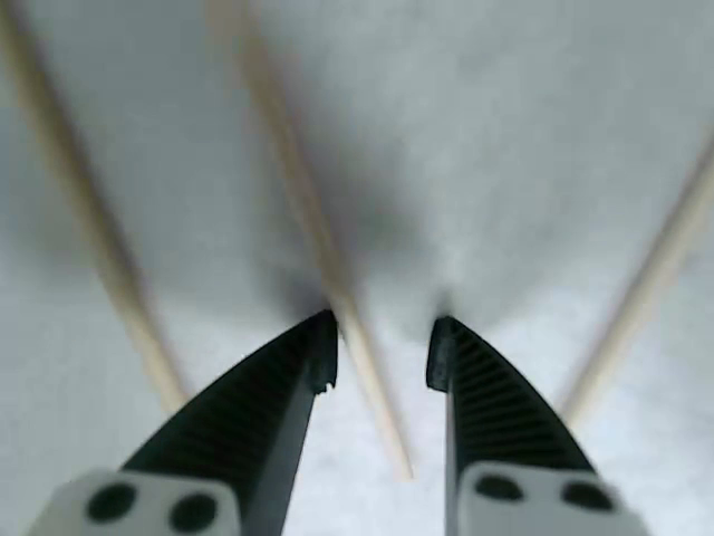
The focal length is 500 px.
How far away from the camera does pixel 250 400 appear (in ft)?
0.324

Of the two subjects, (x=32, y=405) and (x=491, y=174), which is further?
(x=32, y=405)

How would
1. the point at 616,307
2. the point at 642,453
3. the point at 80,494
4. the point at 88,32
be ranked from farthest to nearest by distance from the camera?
the point at 642,453 > the point at 616,307 > the point at 88,32 > the point at 80,494

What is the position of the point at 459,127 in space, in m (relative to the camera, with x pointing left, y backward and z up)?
(-0.019, -0.106, 0.030)

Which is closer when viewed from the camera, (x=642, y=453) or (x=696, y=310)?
(x=696, y=310)

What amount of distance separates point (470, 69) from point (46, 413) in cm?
13.6

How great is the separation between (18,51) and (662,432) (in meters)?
0.181

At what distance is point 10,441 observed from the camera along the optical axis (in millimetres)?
137

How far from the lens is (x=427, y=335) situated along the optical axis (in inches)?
5.02

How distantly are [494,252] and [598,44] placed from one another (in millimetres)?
47

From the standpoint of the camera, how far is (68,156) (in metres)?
0.106

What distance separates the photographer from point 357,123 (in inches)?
4.13

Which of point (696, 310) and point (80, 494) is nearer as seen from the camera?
point (80, 494)

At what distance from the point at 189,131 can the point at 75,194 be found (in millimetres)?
29

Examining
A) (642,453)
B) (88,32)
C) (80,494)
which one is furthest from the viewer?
(642,453)

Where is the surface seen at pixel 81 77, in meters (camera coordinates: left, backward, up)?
(0.057, -0.100, 0.038)

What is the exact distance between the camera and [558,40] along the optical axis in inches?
3.91

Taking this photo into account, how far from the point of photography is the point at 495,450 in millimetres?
87

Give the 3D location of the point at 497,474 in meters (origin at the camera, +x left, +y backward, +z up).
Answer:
(-0.020, -0.078, -0.032)

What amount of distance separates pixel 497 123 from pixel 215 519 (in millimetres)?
89

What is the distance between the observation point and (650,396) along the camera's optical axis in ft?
0.451

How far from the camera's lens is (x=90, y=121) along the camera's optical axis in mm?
103
